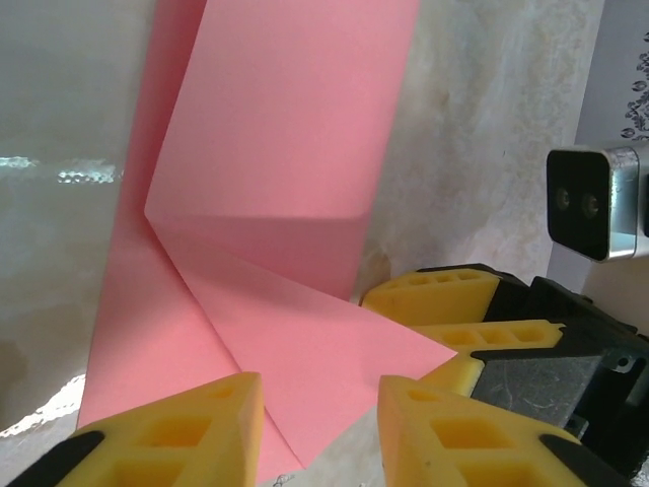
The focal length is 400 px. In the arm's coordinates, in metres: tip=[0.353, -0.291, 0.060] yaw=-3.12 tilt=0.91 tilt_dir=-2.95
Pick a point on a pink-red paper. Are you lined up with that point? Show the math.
Pink-red paper: at (265, 116)
Spot straight below the gripper: (204, 330)
Offset right in the picture ≈ 0.026 m
Offset up in the picture ≈ 0.061 m
Picture right, in the arm's axes = (cos(yaw), sin(yaw)) = (cos(-3.12), sin(-3.12)) = (-1.000, -0.022)
Picture up, in the arm's axes = (-sin(yaw), cos(yaw)) = (0.022, -1.000)
Move = offset right * picture right + offset up * picture up = 0.026 * (-1.000, -0.022) + 0.061 * (0.022, -1.000) = (-0.025, -0.062) m
New position = tip + move = (0.353, -0.291) + (-0.025, -0.062) = (0.328, -0.353) m
Length of the move = sqrt((-0.025)^2 + (-0.062)^2) = 0.067 m
Lined up (within 0.02 m)? 0.067 >= 0.02, so no
